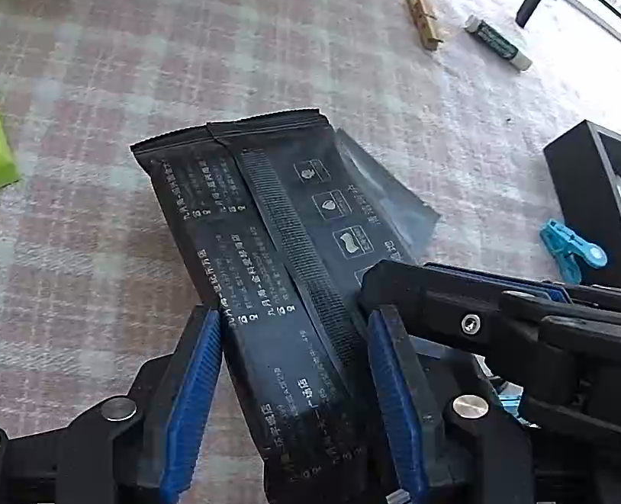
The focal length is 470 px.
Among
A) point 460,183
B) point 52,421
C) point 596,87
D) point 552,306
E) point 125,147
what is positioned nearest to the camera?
point 552,306

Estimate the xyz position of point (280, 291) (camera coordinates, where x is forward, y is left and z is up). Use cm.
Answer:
(13.1, 0.8, -1.1)

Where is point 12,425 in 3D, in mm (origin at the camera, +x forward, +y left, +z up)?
(137, 107, -67)

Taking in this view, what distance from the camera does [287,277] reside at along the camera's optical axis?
0.134m

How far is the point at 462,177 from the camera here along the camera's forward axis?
277mm

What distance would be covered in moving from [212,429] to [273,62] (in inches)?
7.41

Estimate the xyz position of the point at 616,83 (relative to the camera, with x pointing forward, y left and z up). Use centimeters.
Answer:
(48.7, -40.3, 20.6)

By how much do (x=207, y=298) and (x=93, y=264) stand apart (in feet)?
0.233

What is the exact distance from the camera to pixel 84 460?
64 mm

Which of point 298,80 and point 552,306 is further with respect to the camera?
point 298,80

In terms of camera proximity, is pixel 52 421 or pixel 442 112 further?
pixel 442 112

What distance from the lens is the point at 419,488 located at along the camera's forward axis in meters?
0.068

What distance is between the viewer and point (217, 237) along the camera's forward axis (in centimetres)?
13.4

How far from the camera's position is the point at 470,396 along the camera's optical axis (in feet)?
0.270

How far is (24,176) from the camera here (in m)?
0.166

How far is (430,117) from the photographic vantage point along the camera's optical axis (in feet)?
0.928

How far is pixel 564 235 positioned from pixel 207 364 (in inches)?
10.57

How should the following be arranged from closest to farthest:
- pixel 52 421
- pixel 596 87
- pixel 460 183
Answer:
pixel 52 421, pixel 460 183, pixel 596 87

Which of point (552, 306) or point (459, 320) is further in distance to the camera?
point (459, 320)

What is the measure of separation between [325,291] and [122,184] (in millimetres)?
104

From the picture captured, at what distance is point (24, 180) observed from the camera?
165 millimetres

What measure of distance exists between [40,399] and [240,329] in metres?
0.091
